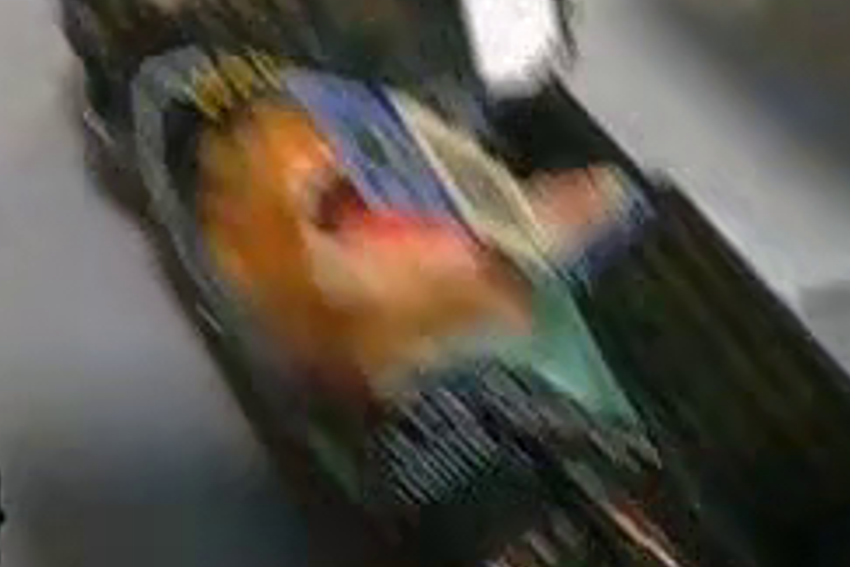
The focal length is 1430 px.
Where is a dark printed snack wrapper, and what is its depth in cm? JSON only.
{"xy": [624, 477], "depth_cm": 10.4}
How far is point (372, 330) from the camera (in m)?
0.119
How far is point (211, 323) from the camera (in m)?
0.152
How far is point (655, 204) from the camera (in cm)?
12.6
